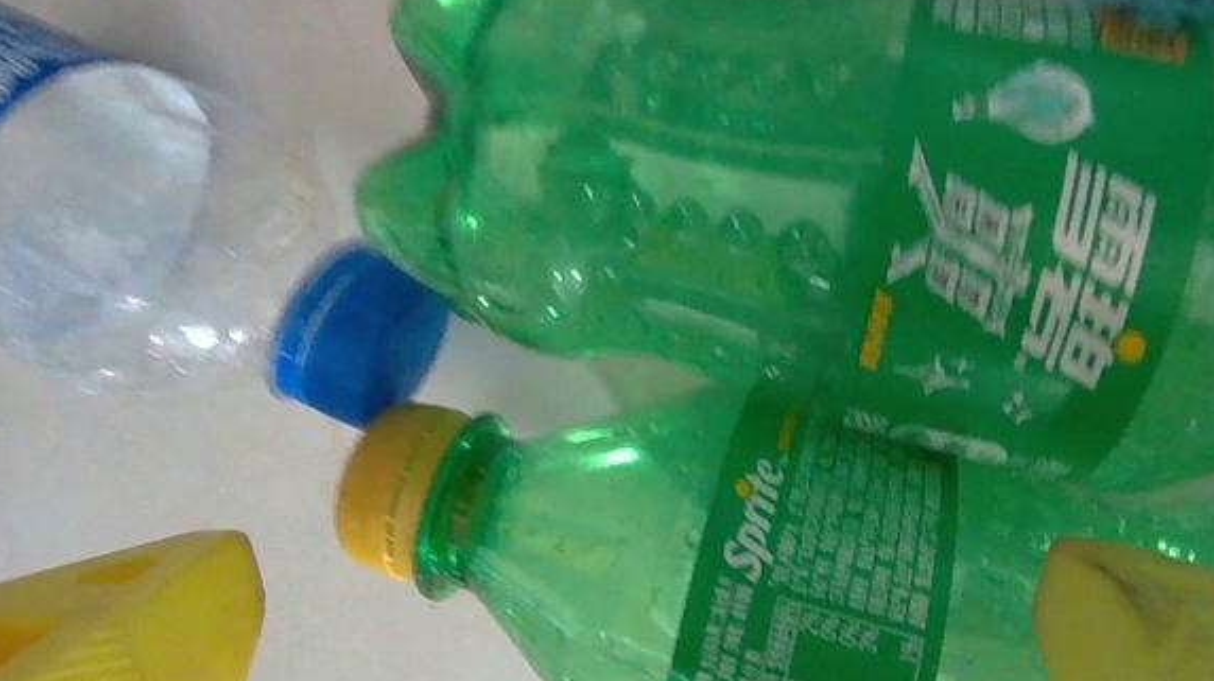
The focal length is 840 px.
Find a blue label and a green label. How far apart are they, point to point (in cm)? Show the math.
Blue label: pixel (15, 54), depth ≈ 14.2 cm
Green label: pixel (807, 648), depth ≈ 10.1 cm
Offset in the image plane ≈ 15.3 cm
Depth offset = 14.2 - 10.1 = 4.1 cm
Straight-line distance = sqrt(offset in the image plane^2 + depth offset^2) = sqrt(15.3^2 + 4.1^2) = 15.8 cm
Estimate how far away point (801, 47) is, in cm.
9.6
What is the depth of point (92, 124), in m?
0.140
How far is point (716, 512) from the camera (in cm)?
10.9
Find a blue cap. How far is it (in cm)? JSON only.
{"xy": [359, 325], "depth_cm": 13.9}
